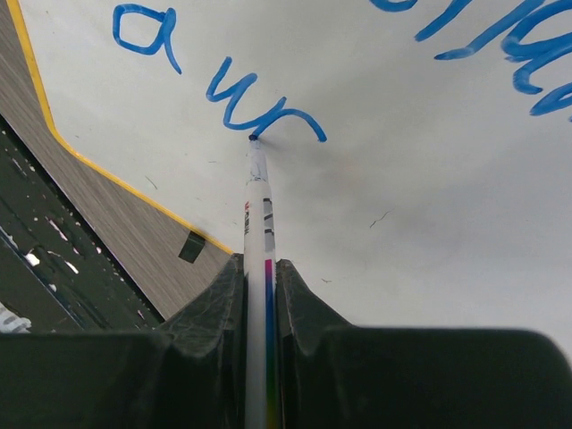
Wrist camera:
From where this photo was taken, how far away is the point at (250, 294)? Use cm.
The point at (250, 294) sits about 11.0 cm away.

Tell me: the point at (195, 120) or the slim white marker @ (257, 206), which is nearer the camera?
That's the slim white marker @ (257, 206).

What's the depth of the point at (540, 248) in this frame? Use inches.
5.8 in, roughly.

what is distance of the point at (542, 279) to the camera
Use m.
It's about 0.161 m away.

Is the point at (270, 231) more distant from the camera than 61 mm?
yes

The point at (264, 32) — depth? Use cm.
12.4 cm, roughly.

